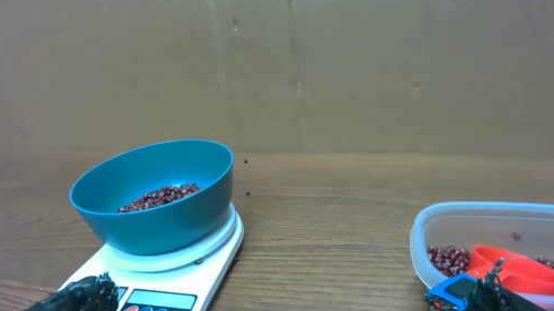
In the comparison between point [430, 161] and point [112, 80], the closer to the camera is point [430, 161].
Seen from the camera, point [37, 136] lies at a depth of 829 mm.
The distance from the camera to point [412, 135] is 591 mm.
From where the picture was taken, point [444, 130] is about 573 mm away.
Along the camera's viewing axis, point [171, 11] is 623 mm out.
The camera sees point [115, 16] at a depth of 656 mm.
